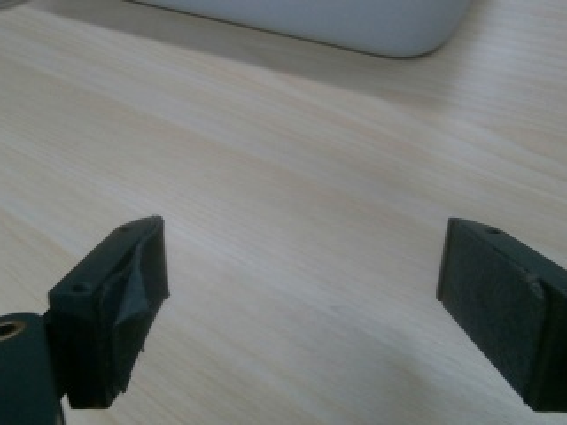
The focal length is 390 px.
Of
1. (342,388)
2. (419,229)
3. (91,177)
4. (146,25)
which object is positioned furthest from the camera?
(146,25)

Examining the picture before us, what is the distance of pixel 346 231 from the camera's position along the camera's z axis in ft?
0.512

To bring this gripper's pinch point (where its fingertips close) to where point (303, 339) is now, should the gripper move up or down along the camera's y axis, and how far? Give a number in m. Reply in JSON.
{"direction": "down", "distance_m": 0.038}

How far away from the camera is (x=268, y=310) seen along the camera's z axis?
0.141 meters

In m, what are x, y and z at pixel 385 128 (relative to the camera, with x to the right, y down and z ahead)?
(0.048, -0.040, 0.183)

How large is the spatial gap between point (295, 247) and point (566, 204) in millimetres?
107

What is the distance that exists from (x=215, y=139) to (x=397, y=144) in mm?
86

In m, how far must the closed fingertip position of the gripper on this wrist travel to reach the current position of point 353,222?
0.051

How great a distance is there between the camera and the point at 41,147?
0.649 ft

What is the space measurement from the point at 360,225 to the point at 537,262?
84 mm

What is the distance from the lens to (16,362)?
0.172 ft

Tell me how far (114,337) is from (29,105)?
8.29 inches

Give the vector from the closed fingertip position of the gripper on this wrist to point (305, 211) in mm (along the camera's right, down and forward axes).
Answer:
(5, -7, 50)

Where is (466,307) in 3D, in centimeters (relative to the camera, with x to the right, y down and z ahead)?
(4.2, 2.2, 9.0)

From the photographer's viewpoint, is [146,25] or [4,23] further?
[4,23]

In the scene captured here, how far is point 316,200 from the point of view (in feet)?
0.541

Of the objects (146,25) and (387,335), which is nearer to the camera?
(387,335)

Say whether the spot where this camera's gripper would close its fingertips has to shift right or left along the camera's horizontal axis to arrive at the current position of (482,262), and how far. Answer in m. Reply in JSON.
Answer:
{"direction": "right", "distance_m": 0.039}

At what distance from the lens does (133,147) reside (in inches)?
7.51

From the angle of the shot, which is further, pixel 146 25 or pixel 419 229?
pixel 146 25

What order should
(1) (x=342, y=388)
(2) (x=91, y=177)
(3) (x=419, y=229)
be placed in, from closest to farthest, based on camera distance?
(1) (x=342, y=388)
(3) (x=419, y=229)
(2) (x=91, y=177)

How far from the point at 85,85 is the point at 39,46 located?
0.210 feet

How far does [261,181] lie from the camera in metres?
0.173

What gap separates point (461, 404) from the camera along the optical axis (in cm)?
12.1

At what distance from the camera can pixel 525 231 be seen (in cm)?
15.0

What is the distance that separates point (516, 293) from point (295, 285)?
0.083 metres

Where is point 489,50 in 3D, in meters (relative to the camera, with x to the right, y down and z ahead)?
(0.108, -0.085, 0.206)
